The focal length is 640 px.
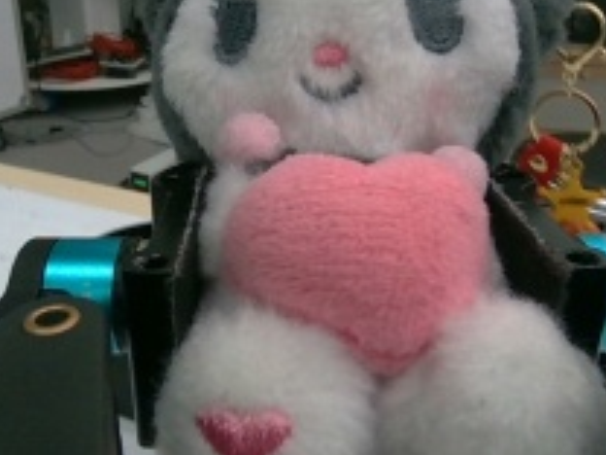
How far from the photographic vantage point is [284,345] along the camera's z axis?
73 millimetres

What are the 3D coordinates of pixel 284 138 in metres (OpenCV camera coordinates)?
(-0.003, -0.013, 0.094)

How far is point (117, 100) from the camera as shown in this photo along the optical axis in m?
2.912

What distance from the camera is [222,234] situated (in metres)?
0.083

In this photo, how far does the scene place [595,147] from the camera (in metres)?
1.212

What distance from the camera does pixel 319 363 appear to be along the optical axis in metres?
0.072

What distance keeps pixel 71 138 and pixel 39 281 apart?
2563mm

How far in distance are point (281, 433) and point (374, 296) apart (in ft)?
0.059

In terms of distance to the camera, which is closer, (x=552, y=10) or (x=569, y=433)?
(x=569, y=433)

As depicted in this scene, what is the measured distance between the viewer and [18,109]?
7.956 ft

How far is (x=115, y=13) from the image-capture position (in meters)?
2.950

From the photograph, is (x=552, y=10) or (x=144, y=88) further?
(x=144, y=88)

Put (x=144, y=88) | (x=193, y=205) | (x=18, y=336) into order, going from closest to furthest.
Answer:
1. (x=18, y=336)
2. (x=193, y=205)
3. (x=144, y=88)

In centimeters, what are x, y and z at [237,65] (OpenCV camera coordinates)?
(-1.0, -2.4, 9.3)

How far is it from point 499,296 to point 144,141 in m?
2.467

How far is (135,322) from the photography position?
81mm
